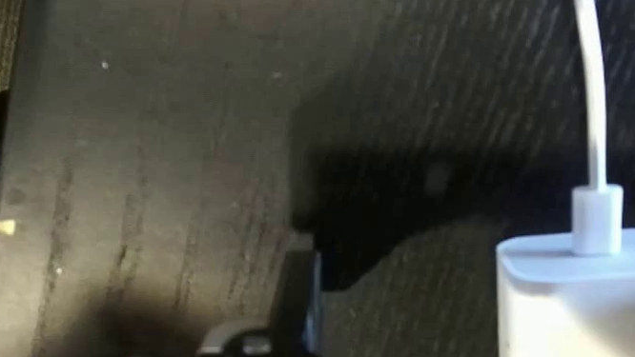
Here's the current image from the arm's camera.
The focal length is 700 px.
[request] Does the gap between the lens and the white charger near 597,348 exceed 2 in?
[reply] yes
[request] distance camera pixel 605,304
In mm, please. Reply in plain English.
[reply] Pixel 605,304 has a depth from the camera of 141 mm.
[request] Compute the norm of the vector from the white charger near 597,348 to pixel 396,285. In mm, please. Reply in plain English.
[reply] The Euclidean distance from the white charger near 597,348 to pixel 396,285 measures 50 mm.
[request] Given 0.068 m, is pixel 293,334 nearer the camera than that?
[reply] no
